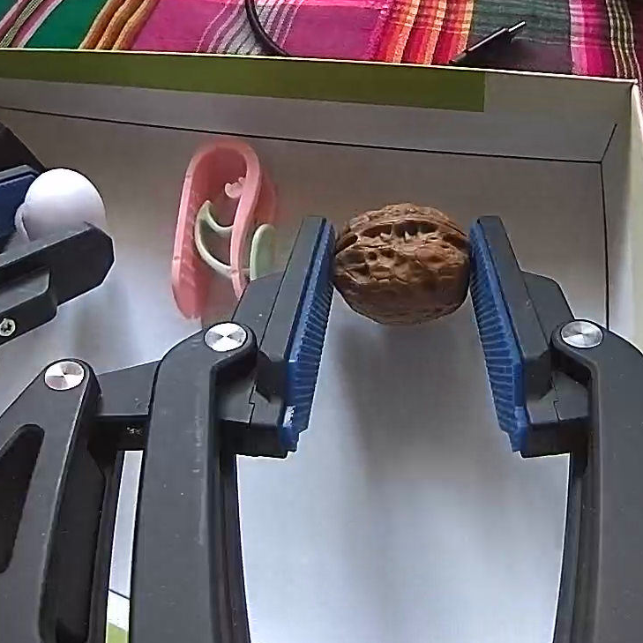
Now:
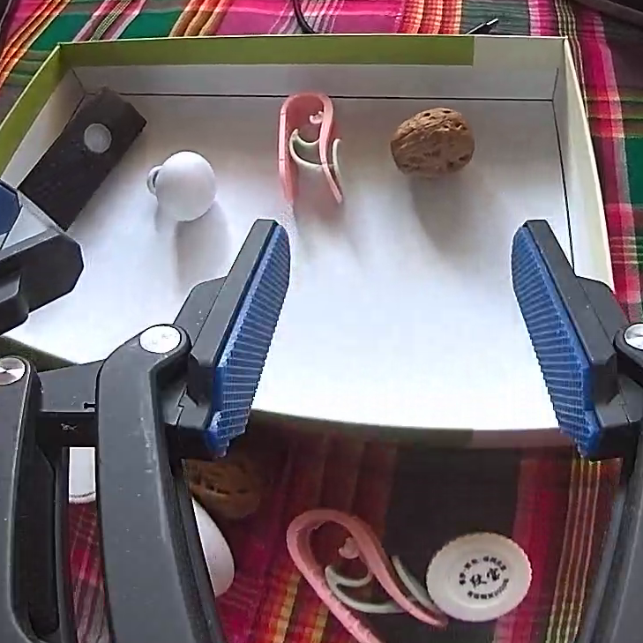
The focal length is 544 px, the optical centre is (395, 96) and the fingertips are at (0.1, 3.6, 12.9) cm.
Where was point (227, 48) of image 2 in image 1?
[146, 68]
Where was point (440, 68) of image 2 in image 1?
[434, 112]
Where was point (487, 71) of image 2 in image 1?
[504, 120]
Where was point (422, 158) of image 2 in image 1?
[385, 299]
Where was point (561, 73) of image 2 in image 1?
[621, 132]
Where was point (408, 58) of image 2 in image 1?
[389, 97]
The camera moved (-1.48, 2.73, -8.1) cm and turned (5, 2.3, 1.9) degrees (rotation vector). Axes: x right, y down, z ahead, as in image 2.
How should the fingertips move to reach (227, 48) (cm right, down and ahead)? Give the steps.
Same point in image 1: (146, 68)
Lens distortion: too large to triangulate
Depth by eye ≈ 22.9 cm
Right of the camera ≈ -7.3 cm
Down from the camera ≈ -2.1 cm
From the fingertips = (right, down, depth) - fingertips = (-7.3, -2.1, 22.9) - (0.1, 3.6, 12.9) = (-7.4, -5.7, 10.0) cm
Between the fingers? no
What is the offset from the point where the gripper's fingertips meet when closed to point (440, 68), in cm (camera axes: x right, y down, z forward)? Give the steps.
Same point in image 1: (434, 112)
Lens distortion: small
Without the rotation = (434, 112) rotated by (-5, -2.3, -1.9) degrees = (414, 159)
Parallax in y = 159 - 68 = 91 px
Pixels from centre = 159 - 96 = 63 px
Depth = (focal length * move down - pixels from centre * move ahead) / parallax = (544 * 2.73 - 63 * (-8.1)) / 91 = (1485.12 - (-510.3)) / 91 = 1995.42 / 91 = 21.9 cm
Right of the camera = (x - centre x) * depth / focal length = (440 - 395) * 21.9 / 544 = 1.8 cm
Down from the camera = (y - centre y) * depth / focal length = (68 - 96) * 21.9 / 544 = -1.1 cm
From the fingertips = (right, down, depth) - fingertips = (1.8, -1.1, 21.9) - (0.1, 3.6, 12.9) = (1.7, -4.7, 9.0) cm
Between the fingers? no
